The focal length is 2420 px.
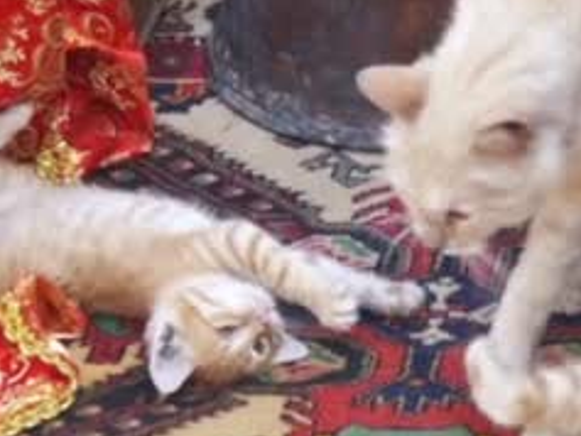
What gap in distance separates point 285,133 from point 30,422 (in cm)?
87

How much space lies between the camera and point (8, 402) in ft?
10.00

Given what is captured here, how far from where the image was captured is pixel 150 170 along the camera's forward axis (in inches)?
144

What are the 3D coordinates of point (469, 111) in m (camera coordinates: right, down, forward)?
(0.20, -0.12, 2.72)

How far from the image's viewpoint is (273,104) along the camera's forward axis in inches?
149

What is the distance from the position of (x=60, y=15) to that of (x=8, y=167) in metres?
0.23

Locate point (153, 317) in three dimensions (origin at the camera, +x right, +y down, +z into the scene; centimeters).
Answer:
(-18, 13, 317)

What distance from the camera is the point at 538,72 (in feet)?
8.94

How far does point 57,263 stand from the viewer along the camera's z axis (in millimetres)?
3270

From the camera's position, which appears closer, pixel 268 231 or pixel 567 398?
pixel 567 398

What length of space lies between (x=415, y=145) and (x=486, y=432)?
1.32ft

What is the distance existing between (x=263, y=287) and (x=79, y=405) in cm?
31

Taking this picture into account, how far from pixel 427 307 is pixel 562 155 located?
1.72 feet

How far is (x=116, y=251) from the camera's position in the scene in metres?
3.27

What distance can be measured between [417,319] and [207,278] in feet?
0.95

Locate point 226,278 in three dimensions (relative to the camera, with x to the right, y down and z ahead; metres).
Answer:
(-0.08, 0.08, 3.19)

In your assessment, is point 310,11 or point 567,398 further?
point 310,11

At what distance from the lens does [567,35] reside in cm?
278

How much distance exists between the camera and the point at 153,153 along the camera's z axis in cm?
371

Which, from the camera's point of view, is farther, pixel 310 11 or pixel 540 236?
pixel 310 11

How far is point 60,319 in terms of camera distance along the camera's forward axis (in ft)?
10.7
